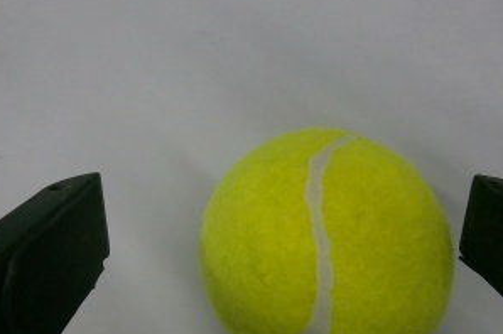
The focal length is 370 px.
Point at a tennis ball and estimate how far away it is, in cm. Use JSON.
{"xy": [326, 252], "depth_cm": 7.4}
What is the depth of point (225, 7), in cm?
17.9
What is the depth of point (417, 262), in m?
0.077
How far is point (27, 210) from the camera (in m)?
0.069
